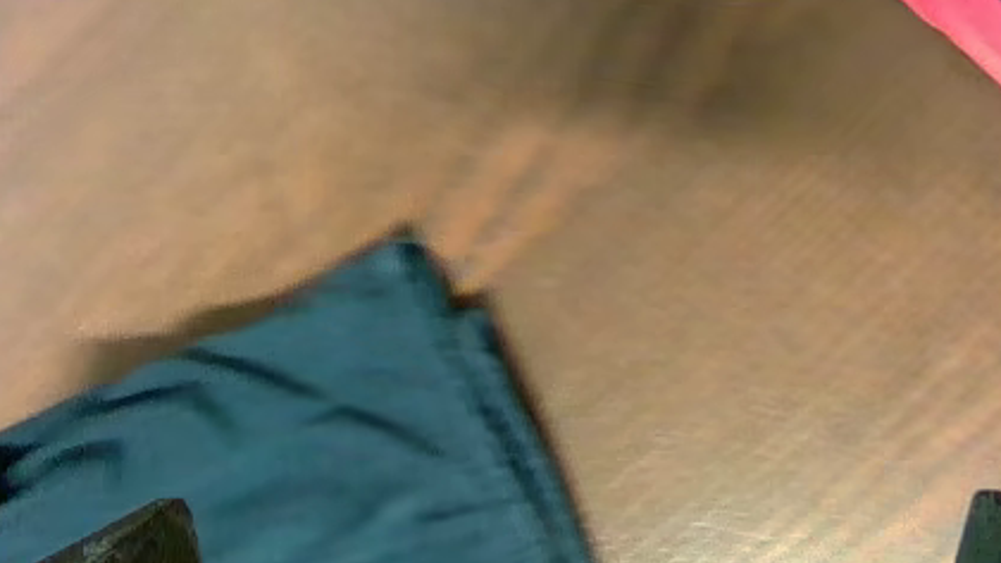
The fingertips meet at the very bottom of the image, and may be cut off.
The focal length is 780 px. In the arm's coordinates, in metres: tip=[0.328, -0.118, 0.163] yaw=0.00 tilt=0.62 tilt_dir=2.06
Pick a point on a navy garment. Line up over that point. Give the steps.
Navy garment: pixel (332, 430)
Where the gripper would land: (738, 435)
Gap right in the picture ~ -0.151 m
Gap up in the picture ~ -0.002 m
Picture right, in the arm's axes = (cos(yaw), sin(yaw)) = (cos(0.00), sin(0.00)) = (1.000, 0.000)
Picture up, in the arm's axes = (-sin(yaw), cos(yaw)) = (0.000, 1.000)
Move = gap right * picture right + gap up * picture up = -0.151 * (1.000, 0.000) + (-0.002) * (0.000, 1.000) = (-0.151, -0.002) m
Target = tip + move = (0.328, -0.118) + (-0.151, -0.002) = (0.177, -0.120) m
Distance to move = sqrt((-0.151)**2 + (-0.002)**2) = 0.151 m
Lined up before moving (within 0.02 m)? 0.151 >= 0.02, so no
